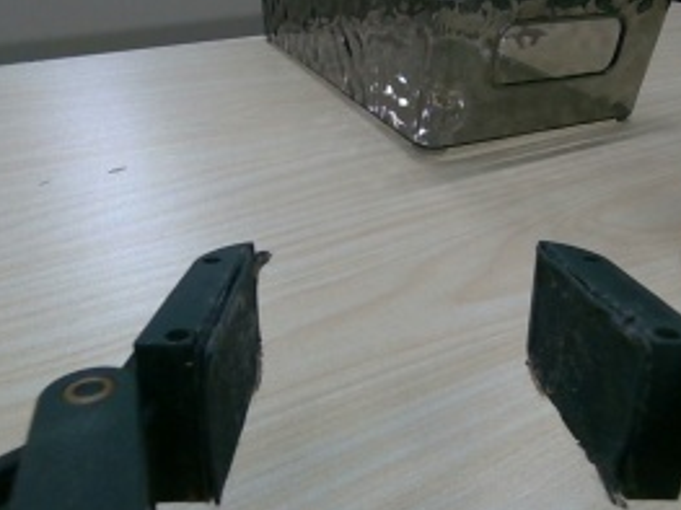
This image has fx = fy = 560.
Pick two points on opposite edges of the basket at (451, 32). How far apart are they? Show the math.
Actual size ≈ 27.4 cm
Edge pixels: (273, 41), (656, 41)
Size in pixels = 656 − 273 = 383 px
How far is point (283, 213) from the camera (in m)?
0.264
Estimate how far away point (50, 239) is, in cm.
24.4
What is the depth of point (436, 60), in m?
0.268
